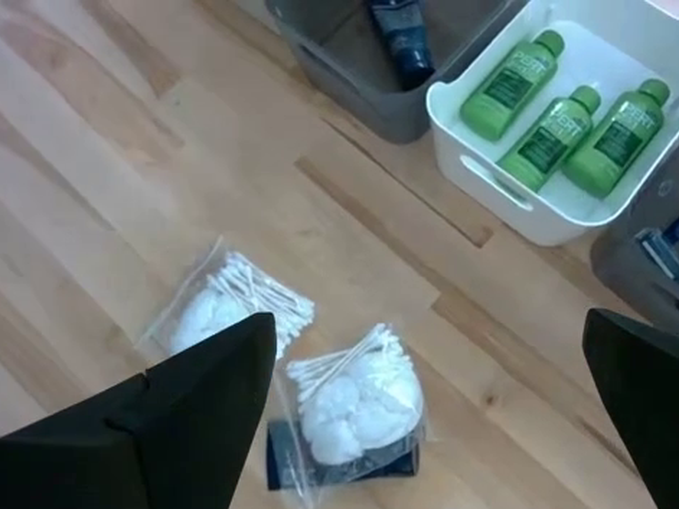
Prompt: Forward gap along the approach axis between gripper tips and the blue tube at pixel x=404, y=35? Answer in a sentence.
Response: Only counting the approach direction, the blue tube at pixel x=404, y=35 is forward of the fingertip plane by 31.0cm.

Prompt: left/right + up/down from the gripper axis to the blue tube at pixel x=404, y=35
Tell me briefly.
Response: It's 0.5cm to the left and 8.9cm up.

